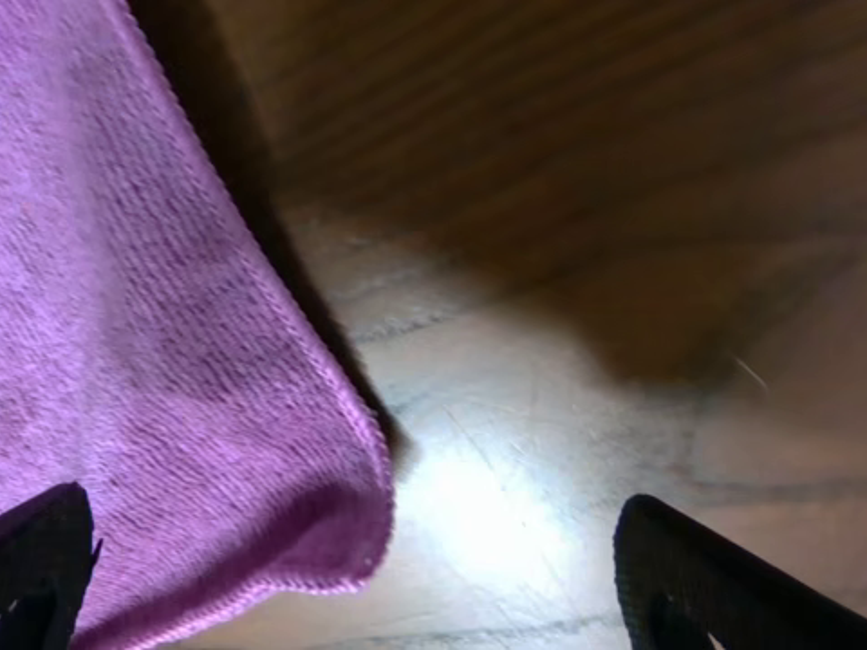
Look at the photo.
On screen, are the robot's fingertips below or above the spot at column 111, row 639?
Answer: above
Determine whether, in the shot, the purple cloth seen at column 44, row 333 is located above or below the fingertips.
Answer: above
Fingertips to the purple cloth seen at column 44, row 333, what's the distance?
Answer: 9.5 centimetres
